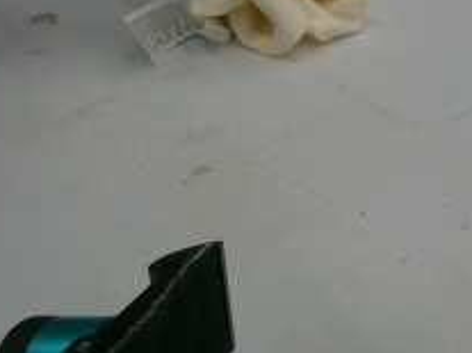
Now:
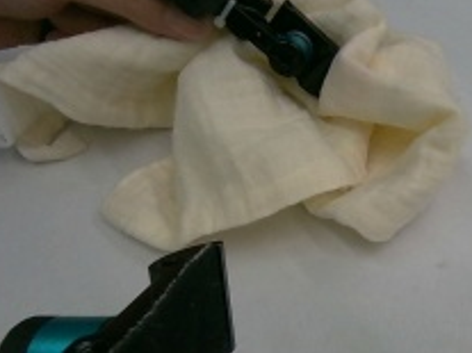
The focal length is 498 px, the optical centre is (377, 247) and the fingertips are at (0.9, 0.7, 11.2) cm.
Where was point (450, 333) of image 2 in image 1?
[411, 326]
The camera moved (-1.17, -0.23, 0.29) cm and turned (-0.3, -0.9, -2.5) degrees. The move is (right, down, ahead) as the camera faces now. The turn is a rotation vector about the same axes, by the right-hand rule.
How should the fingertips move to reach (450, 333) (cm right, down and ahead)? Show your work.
In image 1: (411, 326)
Lens distortion: small
Without the rotation = (411, 326) rotated by (0.3, 0.9, 2.5) degrees = (415, 325)
Disparity in x = 415 - 450 = -35 px
Pixels from centre = 415 - 377 = 38 px
Depth = (focal length · move right - pixels from centre · move ahead) / disparity = (498 · (-1.17) - 38 · 0.29) / (-35) = (-582.66 - 11.02) / (-35) = -593.68 / (-35) = 17.0 cm
Right of the camera = (x - centre x) · depth / focal length = (450 - 377) · 17.0 / 498 = 2.5 cm
Down from the camera = (y - centre y) · depth / focal length = (333 - 247) · 17.0 / 498 = 2.9 cm
Offset = (right, down, depth) - fingertips = (2.5, 2.9, 17.0) - (0.9, 0.7, 11.2) = (1.6, 2.2, 5.8) cm
Between the fingers? no
